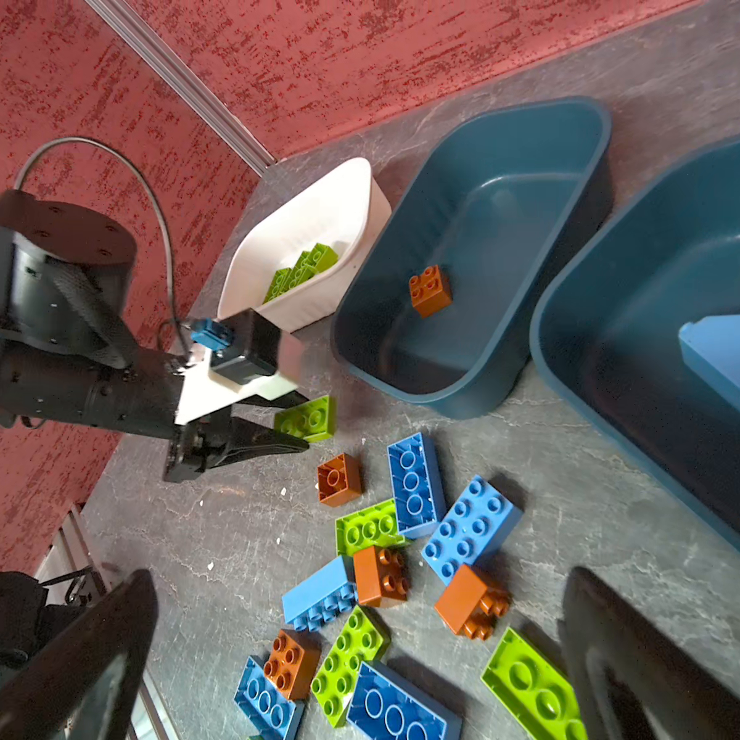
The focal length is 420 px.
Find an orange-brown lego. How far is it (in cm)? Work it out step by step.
Pixel: (472, 602)
Opposite edges: (453, 631), (490, 580)
Size in the image = sqrt((490 - 453)**2 + (631 - 580)**2) = 63 px
Actual size ~ 3.4 cm
Distance = focal length * actual size / size in the image = 420 * 3.4 / 63 = 22.7 cm
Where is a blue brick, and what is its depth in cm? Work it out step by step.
Pixel: (480, 520)
Opposite edges: (438, 576), (500, 494)
Size in the image = sqrt((500 - 438)**2 + (576 - 494)**2) = 103 px
Actual size ~ 6.2 cm
Distance = focal length * actual size / size in the image = 420 * 6.2 / 103 = 25.3 cm
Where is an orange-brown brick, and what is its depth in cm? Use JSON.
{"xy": [381, 581], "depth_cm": 27.7}
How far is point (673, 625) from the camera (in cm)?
20.2
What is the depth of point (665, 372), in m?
0.246
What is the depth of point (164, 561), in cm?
49.7
